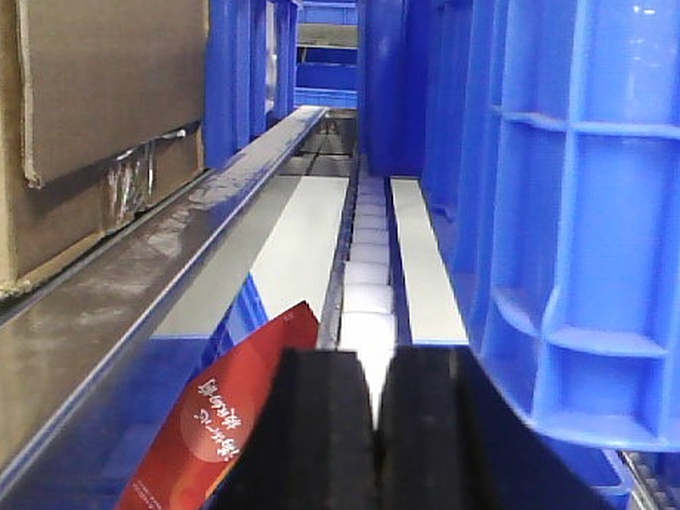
[request] Estimate the camera's range to the surface at (671, 178).
[reply] around 17.9 centimeters
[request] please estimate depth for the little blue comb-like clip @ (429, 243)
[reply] I don't see a little blue comb-like clip.
[request] Find the depth of the surface at (664, 328).
[reply] around 18.8 centimeters
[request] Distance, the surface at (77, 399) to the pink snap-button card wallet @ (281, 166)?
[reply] I can't find the pink snap-button card wallet in this picture.
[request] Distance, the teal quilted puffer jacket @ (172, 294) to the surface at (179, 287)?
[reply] There isn't a teal quilted puffer jacket in this view.
[request] the depth at the blue plastic bin @ (640, 151)?
[reply] around 17.9 centimeters
